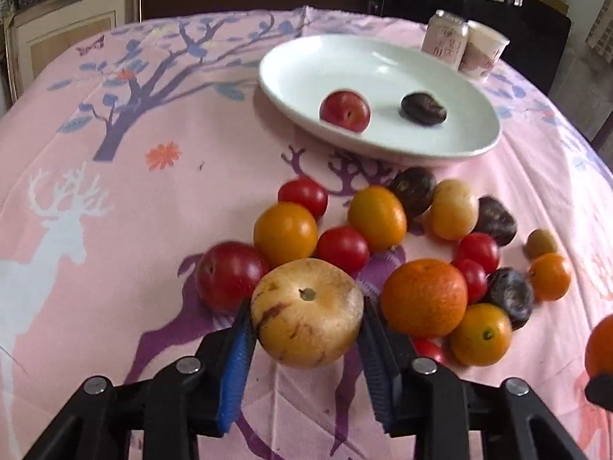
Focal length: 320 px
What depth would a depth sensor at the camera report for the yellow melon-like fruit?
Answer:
~9.7 cm
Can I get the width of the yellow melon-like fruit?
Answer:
~3.7 cm
